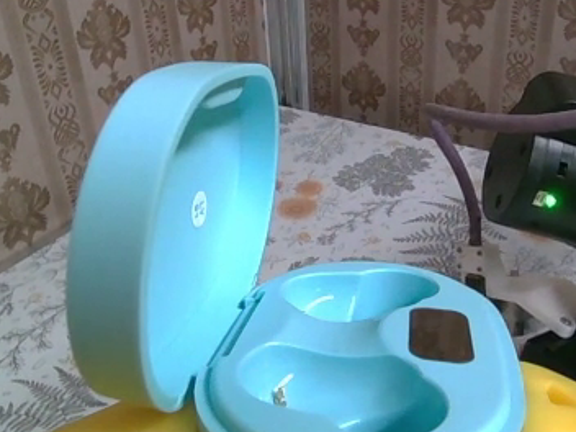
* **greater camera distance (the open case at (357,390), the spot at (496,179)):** the spot at (496,179)
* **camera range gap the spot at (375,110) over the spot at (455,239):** 288 mm
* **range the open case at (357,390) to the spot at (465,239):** 528 mm
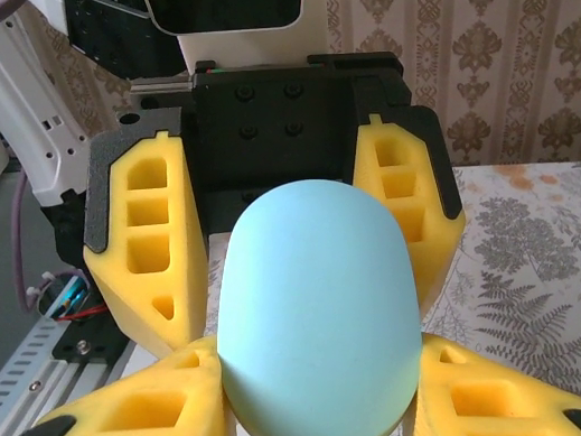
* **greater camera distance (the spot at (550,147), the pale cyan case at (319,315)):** the spot at (550,147)
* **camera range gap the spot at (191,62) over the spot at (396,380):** 73 mm
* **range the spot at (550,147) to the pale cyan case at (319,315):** 742 mm
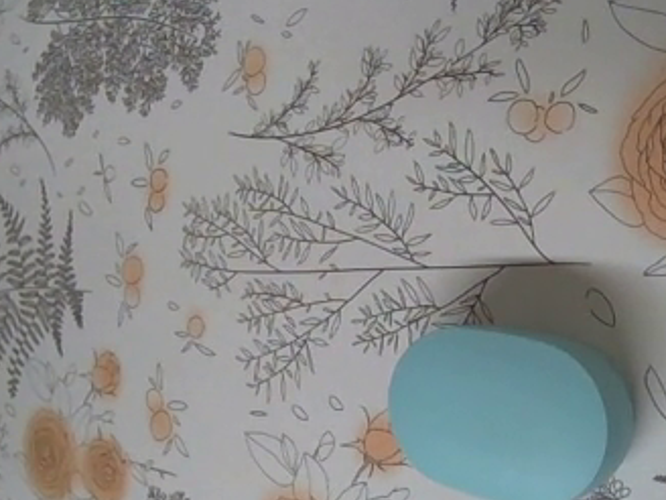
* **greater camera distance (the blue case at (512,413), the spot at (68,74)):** the spot at (68,74)
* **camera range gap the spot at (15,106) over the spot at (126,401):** 64 mm
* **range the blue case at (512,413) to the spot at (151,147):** 188 mm
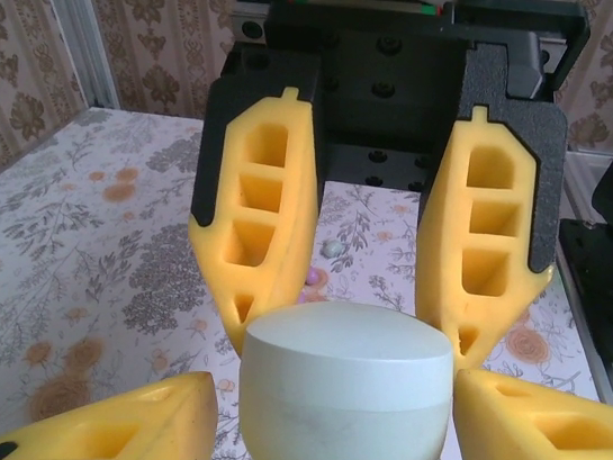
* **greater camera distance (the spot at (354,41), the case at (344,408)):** the spot at (354,41)
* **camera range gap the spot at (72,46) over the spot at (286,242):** 626 mm
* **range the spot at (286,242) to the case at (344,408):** 44 mm
